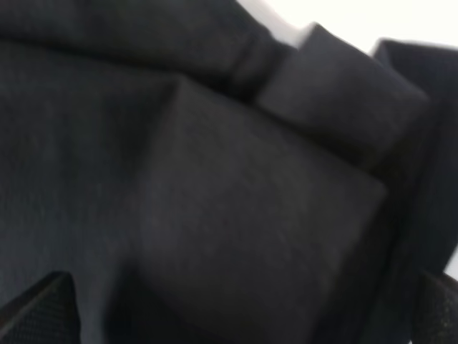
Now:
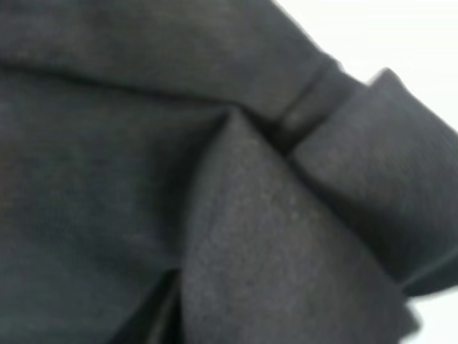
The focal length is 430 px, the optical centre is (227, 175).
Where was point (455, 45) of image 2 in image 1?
[403, 12]
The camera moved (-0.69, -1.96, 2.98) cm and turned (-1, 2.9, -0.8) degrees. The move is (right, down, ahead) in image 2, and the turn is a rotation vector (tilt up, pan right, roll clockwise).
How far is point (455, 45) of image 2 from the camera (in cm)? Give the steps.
In image 1: (403, 12)
Lens distortion: small
With the camera's turn undone = (403, 12) rotated by (1, -2.9, 0.8) degrees = (381, 9)
Shift in x = 381 − 455 = -74 px
Pixels from centre = 381 − 227 = 154 px
Depth = (focal length × move right − pixels from centre × move ahead) / shift = (430 × (-0.69) − 154 × 2.98) / (-74) = (-296.7 − 458.92) / (-74) = -755.62 / (-74) = 10.2 cm
